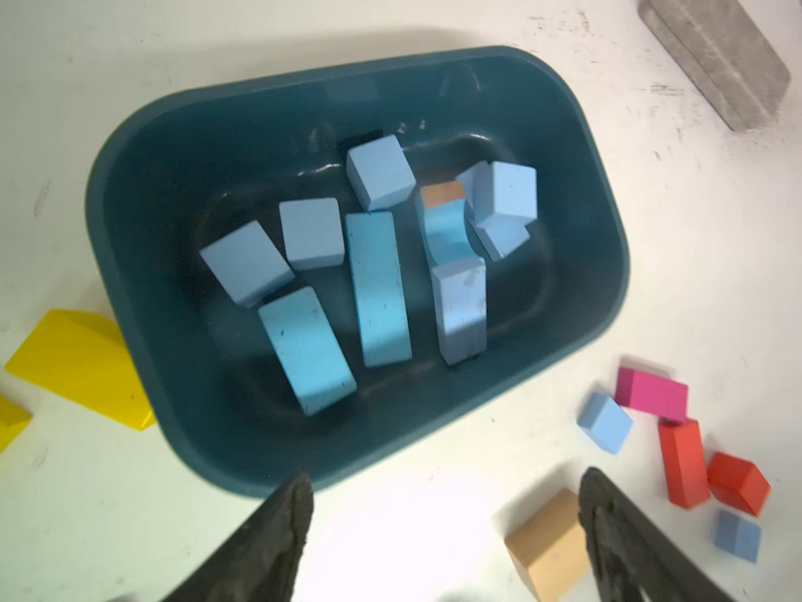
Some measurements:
jaw alignment to the dark teal plastic tub @ 143,156: left 0.125 metres; up 0.073 metres
the dark teal plastic tub @ 143,156 depth along approach from the gripper tips: 0.086 metres
